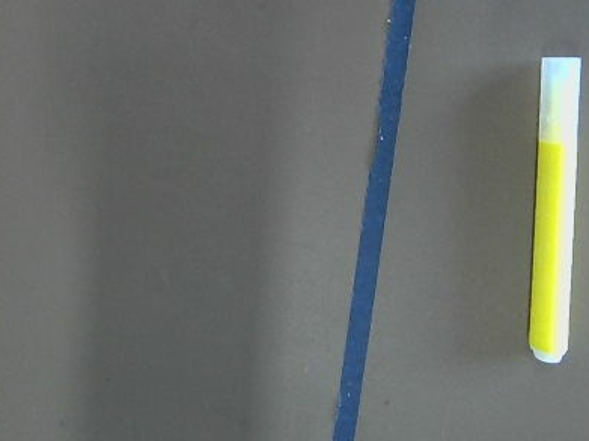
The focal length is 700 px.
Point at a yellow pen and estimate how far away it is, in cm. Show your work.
Pixel: (561, 71)
Opposite edges: (548, 362), (561, 58)
Size in the image = √((561 - 548)² + (362 - 58)²) = 304 px
Real size ≈ 13.1 cm
Distance = focal length · real size / size in the image = 700 · 13.1 / 304 = 30.2 cm
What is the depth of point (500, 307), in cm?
31.0
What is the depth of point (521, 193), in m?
0.304
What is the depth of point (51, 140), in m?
0.328
